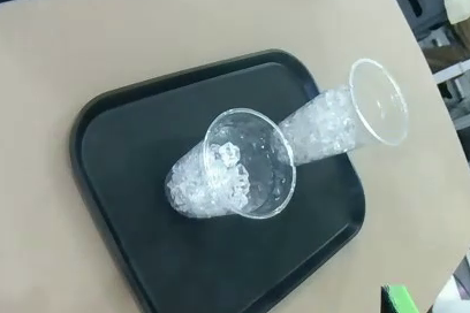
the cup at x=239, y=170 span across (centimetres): 10.7
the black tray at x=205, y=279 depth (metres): 0.415
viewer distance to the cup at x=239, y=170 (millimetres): 373
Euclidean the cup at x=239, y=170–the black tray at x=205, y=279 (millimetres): 121
